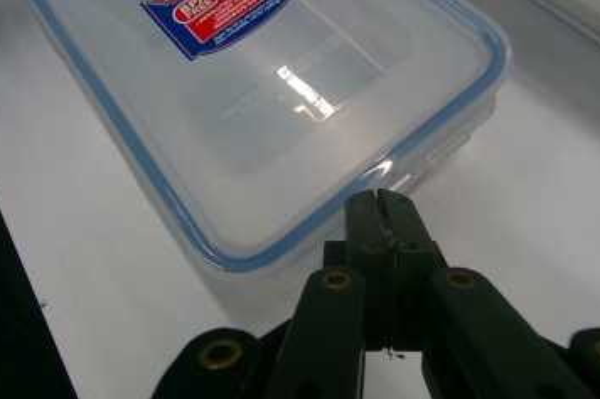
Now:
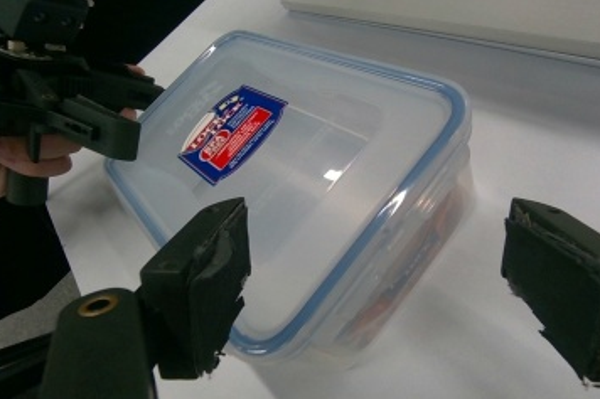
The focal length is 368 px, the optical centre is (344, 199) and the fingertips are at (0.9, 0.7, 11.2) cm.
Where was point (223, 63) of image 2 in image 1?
out of view
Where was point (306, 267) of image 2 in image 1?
[291, 195]
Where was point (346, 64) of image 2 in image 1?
out of view
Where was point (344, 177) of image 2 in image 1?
[347, 108]
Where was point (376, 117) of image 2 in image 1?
[403, 42]
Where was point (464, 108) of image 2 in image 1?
[504, 61]
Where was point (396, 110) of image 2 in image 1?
[428, 41]
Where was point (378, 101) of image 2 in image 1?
[411, 22]
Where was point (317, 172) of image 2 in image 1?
[317, 91]
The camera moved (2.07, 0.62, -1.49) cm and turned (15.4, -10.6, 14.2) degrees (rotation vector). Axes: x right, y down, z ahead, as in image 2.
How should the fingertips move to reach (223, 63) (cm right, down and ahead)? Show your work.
In image 1: out of view, so can't triangulate
Depth ≈ 20.8 cm
Right of the camera = (x − centre x) × depth / focal length = (223 − 344) × 20.8 / 368 = -6.8 cm
Down from the camera = (y − centre y) × depth / focal length = (63 − 199) × 20.8 / 368 = -7.7 cm
Offset = (right, down, depth) − fingertips = (-6.8, -7.7, 20.8) − (0.9, 0.7, 11.2) = (-7.7, -8.4, 9.6) cm
Between the fingers? no
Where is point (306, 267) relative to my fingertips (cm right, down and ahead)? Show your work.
In image 1: (291, 195)
Lens distortion: small
Without the rotation = (291, 195) rotated by (-15.4, 10.6, -14.2) degrees = (372, 300)
Shift in x = 372 − 306 = 66 px
Pixels from centre = 372 − 344 = 28 px
Depth = (focal length × move right − pixels from centre × move ahead) / shift = (368 × 2.07 − 28 × (-1.49)) / 66 = (761.76 − (-41.72)) / 66 = 803.48 / 66 = 12.2 cm
Right of the camera = (x − centre x) × depth / focal length = (306 − 344) × 12.2 / 368 = -1.3 cm
Down from the camera = (y − centre y) × depth / focal length = (267 − 199) × 12.2 / 368 = 2.3 cm
Offset = (right, down, depth) − fingertips = (-1.3, 2.3, 12.2) − (0.9, 0.7, 11.2) = (-2.2, 1.6, 1.0) cm
Between the fingers? no
